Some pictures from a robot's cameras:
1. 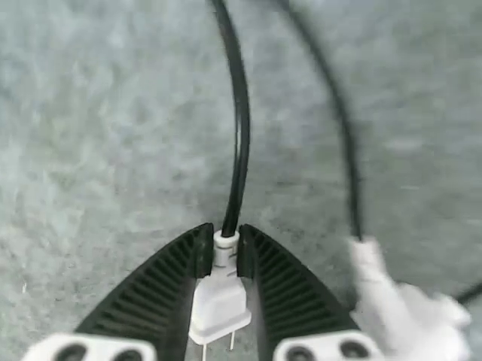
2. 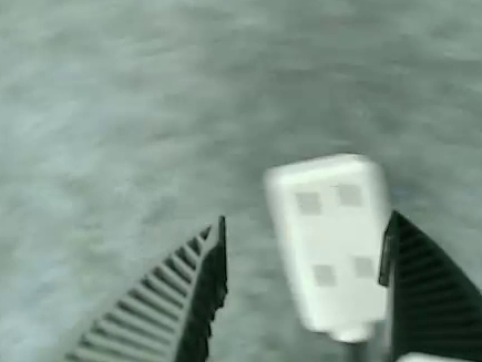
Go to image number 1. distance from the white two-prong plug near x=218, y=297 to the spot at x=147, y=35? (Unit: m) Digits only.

0.094

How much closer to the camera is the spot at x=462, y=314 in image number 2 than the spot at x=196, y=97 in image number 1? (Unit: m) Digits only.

0.024

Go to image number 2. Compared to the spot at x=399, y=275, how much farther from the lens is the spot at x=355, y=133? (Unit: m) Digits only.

0.025

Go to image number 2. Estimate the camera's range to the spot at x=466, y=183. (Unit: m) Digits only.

0.134

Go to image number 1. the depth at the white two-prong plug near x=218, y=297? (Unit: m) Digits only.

0.127

